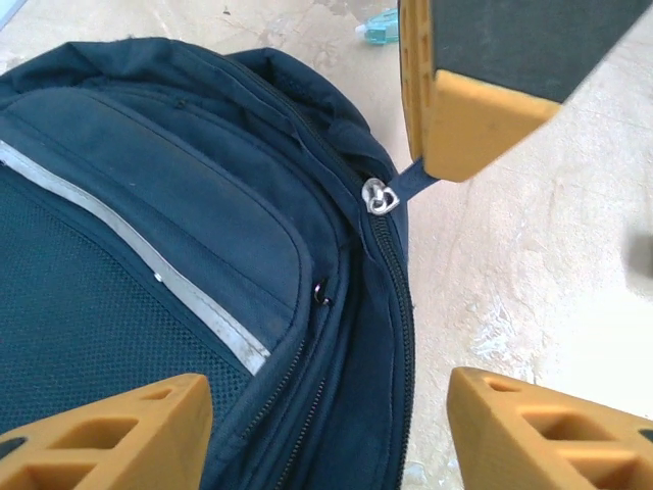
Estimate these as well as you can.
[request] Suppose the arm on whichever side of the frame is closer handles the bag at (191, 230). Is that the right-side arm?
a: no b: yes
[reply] a
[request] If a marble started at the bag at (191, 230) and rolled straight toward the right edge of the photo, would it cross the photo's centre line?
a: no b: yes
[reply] b
